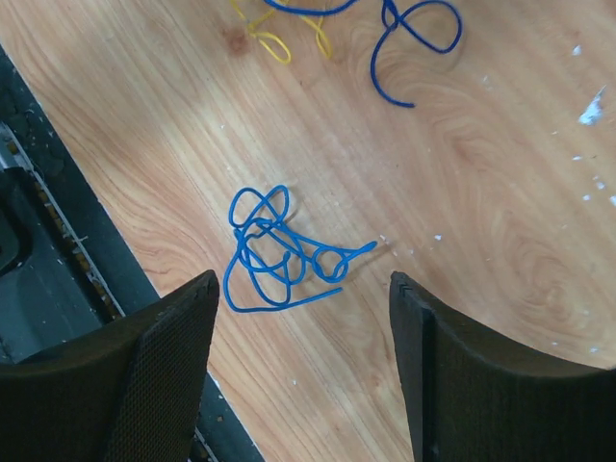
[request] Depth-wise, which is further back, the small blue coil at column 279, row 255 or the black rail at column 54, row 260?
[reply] the black rail
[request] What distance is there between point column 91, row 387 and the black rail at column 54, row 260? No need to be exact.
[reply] 210 millimetres
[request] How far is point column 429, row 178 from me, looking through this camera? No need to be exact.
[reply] 195 millimetres
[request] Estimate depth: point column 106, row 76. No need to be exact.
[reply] 234 millimetres
